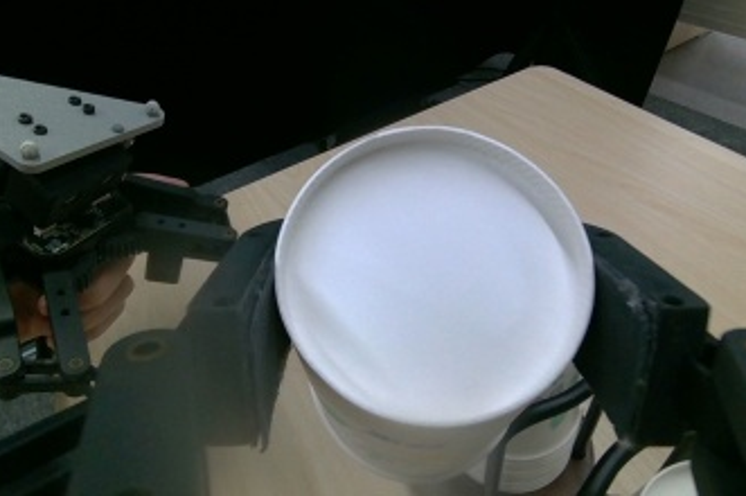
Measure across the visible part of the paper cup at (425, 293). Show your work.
True span ≈ 5.2 cm
Opposite edges: (308, 184), (535, 396)
Apparent span = √((535 − 308)² + (396 − 184)²) = 311 px
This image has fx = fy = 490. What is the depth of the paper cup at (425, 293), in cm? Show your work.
Distance from the camera = focal length × true span / apparent span = 490 × 5.2 / 311 = 8.2 cm
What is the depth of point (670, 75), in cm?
164.1
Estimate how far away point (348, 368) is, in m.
0.079
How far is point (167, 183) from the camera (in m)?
0.258
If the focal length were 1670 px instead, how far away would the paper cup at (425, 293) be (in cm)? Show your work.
Distance from the camera = focal length × true span / apparent span = 1670 × 5.2 / 311 = 27.9 cm
